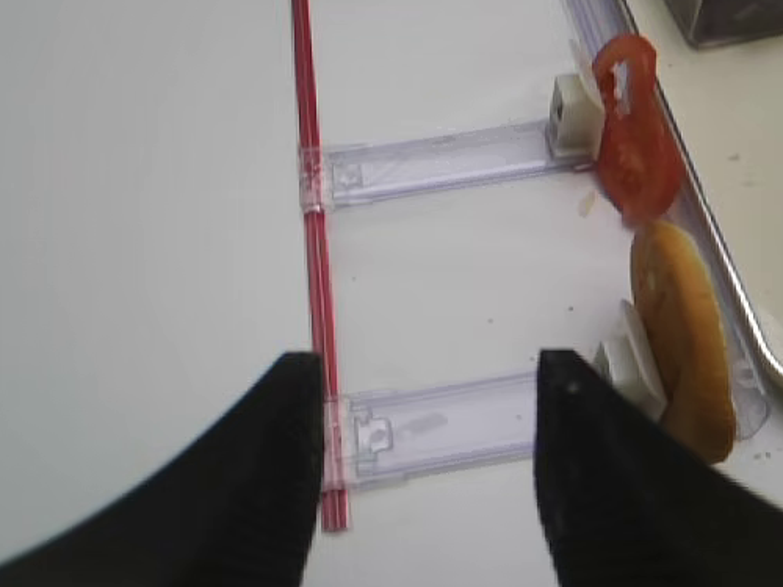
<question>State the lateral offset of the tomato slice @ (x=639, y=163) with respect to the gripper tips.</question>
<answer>About 10.5 cm right.</answer>
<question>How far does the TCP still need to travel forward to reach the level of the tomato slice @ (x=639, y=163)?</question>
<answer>25.0 cm forward.</answer>
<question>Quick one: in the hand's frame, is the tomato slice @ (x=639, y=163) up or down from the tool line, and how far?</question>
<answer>Go 3.5 cm down.</answer>
